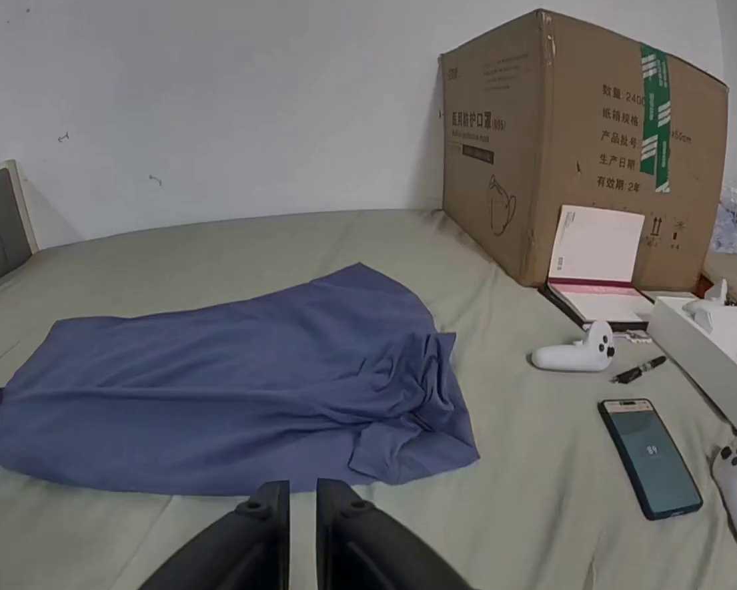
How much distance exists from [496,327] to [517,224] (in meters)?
0.263

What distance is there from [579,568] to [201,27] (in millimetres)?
1374

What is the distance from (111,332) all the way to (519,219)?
0.745 m

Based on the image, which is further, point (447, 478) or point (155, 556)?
point (447, 478)

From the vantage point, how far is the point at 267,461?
0.983 feet

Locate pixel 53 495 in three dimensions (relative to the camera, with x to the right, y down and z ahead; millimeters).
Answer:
(-285, 184, 231)

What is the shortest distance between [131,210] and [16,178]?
525 mm

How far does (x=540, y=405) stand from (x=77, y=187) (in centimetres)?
144.3

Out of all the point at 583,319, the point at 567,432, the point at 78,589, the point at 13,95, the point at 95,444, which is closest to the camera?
the point at 78,589

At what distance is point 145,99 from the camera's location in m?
0.949

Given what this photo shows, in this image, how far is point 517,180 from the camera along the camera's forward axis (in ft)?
2.243

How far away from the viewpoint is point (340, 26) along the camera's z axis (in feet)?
3.102

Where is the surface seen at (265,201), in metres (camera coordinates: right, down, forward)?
(-0.317, -0.298, 1.144)

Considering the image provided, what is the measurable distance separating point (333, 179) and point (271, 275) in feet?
1.804

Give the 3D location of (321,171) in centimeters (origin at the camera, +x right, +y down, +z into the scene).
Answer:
(-13.6, -38.1, 112.9)

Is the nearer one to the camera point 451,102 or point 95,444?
point 95,444

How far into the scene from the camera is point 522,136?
63.9 centimetres

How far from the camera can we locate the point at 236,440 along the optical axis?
0.309 meters

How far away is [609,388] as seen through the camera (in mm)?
415

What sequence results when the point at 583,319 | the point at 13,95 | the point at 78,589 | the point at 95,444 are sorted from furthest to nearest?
the point at 13,95 → the point at 583,319 → the point at 95,444 → the point at 78,589

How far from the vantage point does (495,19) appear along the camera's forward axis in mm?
965

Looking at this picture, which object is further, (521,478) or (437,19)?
(437,19)

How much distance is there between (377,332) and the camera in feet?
1.554
